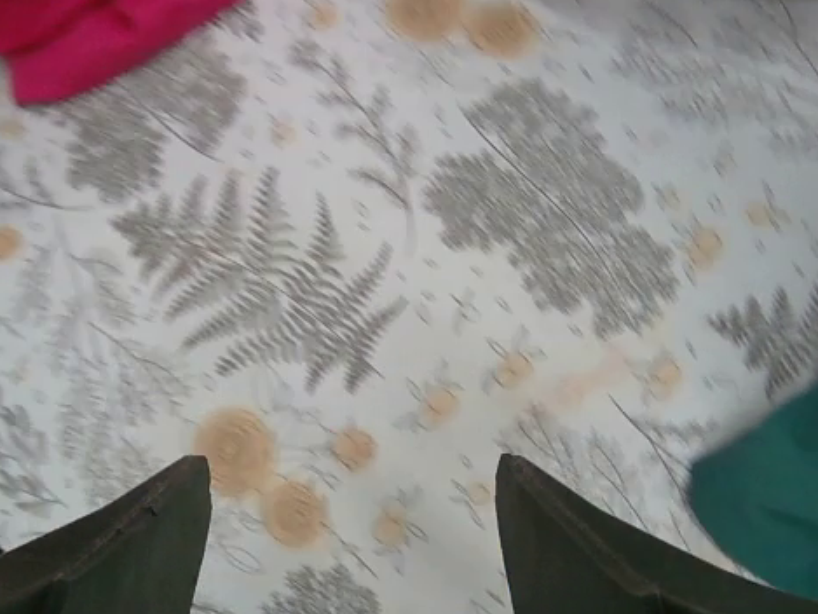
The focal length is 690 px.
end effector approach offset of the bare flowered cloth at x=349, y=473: 8.4cm
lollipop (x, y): Lollipop not found
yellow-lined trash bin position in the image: Not found
